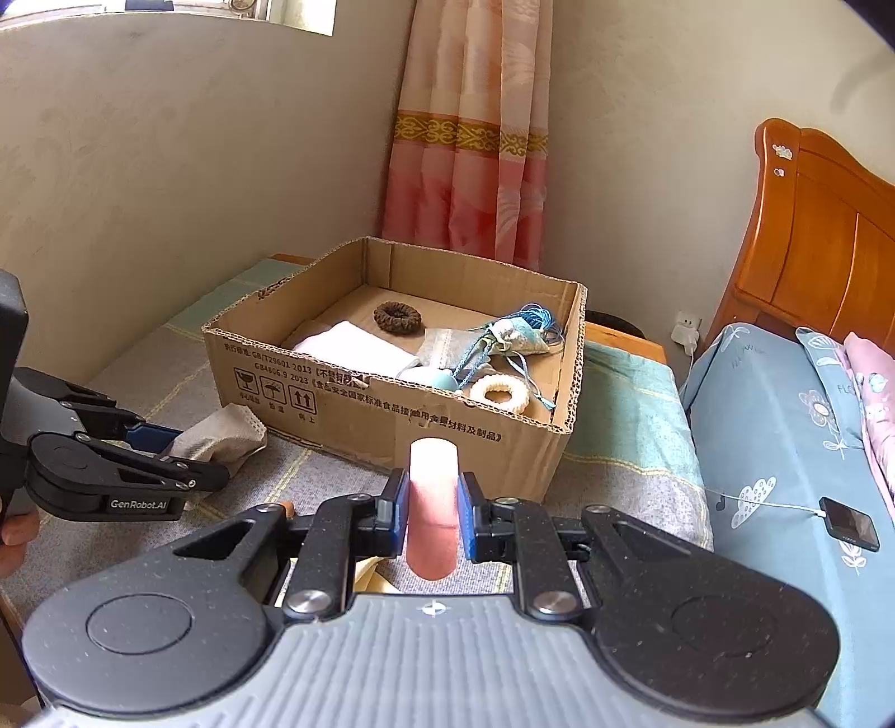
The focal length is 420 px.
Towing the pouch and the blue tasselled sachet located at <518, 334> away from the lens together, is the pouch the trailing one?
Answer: yes
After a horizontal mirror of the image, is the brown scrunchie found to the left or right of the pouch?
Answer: left
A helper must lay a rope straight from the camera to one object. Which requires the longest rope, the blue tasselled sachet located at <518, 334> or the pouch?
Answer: the blue tasselled sachet
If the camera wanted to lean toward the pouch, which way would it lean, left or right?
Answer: left
